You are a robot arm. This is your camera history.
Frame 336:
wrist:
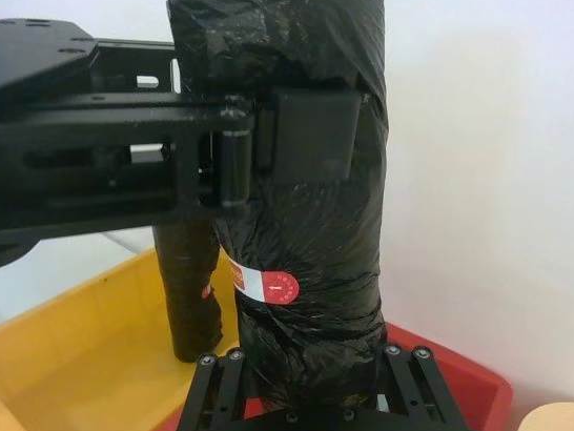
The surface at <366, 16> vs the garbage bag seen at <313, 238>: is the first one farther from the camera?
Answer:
No.
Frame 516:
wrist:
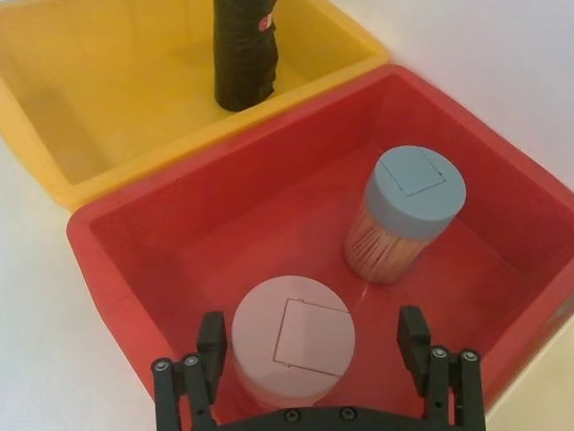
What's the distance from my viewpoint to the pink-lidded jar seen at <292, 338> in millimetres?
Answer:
About 163 mm.
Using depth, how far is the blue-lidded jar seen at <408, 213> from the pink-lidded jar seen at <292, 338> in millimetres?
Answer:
About 86 mm.
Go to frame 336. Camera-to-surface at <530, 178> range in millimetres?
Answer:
About 257 mm.
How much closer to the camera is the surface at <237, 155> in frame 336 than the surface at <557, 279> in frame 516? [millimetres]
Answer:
135 mm.
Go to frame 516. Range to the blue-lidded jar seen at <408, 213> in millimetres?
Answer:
About 203 mm.
